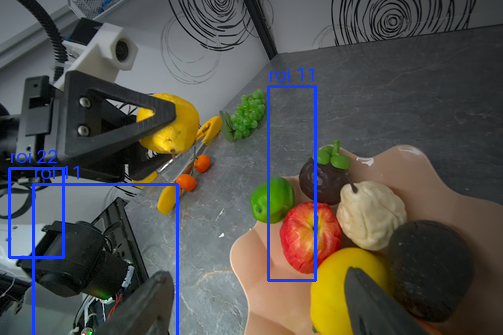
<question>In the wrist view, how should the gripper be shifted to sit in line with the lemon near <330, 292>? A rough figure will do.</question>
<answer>Right by 3 inches, then down by 4 inches</answer>
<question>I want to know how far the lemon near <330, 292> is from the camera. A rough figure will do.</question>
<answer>8 inches</answer>
